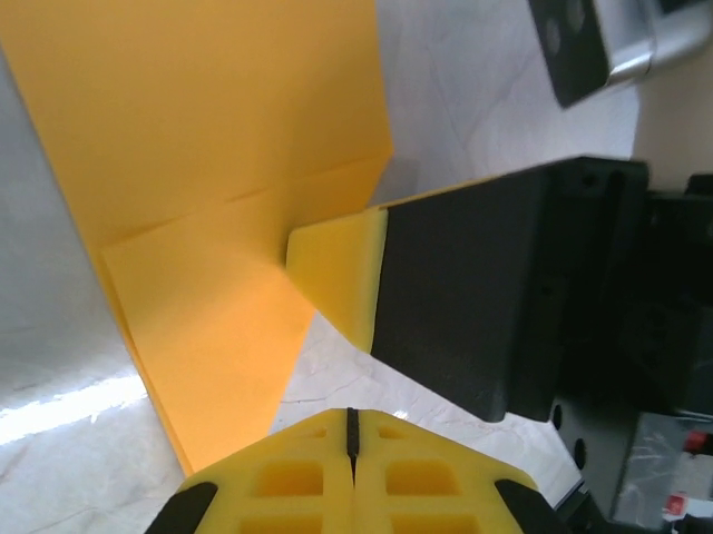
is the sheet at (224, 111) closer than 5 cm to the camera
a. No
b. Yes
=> a.
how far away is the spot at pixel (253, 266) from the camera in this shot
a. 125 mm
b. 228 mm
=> a.
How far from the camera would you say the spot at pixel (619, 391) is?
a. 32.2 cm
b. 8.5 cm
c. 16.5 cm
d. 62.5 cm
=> b.
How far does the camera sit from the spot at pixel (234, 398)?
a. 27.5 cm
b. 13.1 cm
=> b.
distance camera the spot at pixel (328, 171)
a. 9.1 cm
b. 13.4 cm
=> b.
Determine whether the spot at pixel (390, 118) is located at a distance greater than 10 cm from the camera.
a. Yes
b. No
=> a.
